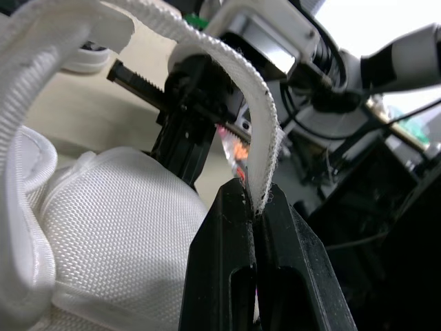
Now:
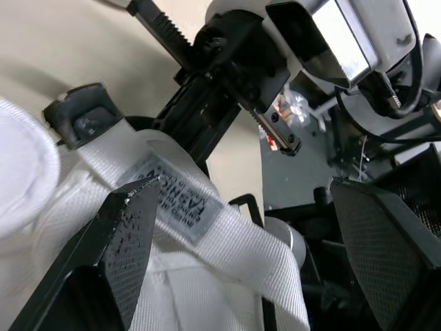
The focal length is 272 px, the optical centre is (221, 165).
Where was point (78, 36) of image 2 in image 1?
[69, 104]
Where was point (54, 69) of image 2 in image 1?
[56, 133]
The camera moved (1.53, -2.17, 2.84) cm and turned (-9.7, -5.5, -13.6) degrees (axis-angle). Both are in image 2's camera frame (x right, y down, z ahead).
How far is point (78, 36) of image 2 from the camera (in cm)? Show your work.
In image 1: (69, 104)
Lens distortion: small
Corrected for the turn = (69, 104) rotated by (9.7, 5.5, 13.6) degrees = (117, 25)
Parallax in x = 117 - 78 = 39 px
Pixels from centre = 117 - 221 = -104 px
Depth = (focal length * move right - pixels from centre * move ahead) / parallax = (272 * 1.53 - (-104) * 2.84) / 39 = (416.16 - (-295.36)) / 39 = 711.52 / 39 = 18.2 cm
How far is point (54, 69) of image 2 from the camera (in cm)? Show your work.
In image 1: (56, 133)
Lens distortion: small
Corrected for the turn = (56, 133) rotated by (9.7, 5.5, 13.6) degrees = (100, 53)
Parallax in x = 100 - 54 = 46 px
Pixels from centre = 100 - 221 = -121 px
Depth = (focal length * move right - pixels from centre * move ahead) / parallax = (272 * 1.53 - (-121) * 2.84) / 46 = (416.16 - (-343.64)) / 46 = 759.8 / 46 = 16.5 cm
